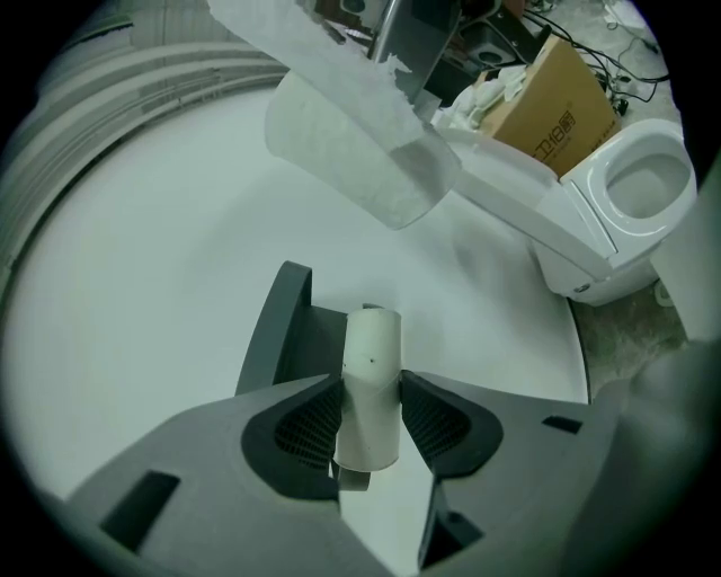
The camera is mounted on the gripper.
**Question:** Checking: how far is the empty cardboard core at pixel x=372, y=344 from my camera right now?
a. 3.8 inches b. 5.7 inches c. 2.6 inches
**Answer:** a

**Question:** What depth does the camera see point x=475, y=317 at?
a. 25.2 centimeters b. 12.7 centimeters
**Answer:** a

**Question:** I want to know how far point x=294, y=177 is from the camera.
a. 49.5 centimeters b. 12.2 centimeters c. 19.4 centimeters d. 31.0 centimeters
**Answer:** d

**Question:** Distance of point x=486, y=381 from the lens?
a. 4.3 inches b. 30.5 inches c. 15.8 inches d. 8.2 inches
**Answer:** d

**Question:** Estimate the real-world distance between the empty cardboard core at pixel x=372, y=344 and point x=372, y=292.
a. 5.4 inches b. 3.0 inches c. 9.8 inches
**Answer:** a

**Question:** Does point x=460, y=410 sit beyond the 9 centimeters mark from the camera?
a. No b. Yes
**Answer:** a

